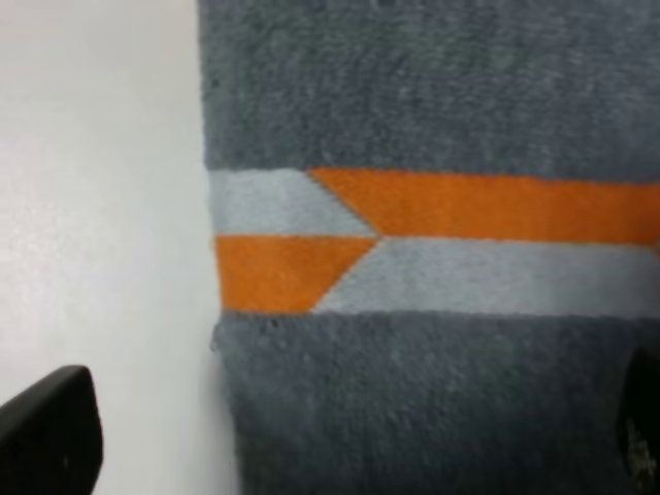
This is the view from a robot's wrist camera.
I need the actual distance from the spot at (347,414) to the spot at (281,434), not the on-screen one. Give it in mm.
16
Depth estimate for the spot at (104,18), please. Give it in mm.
156
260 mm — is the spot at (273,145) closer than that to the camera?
yes
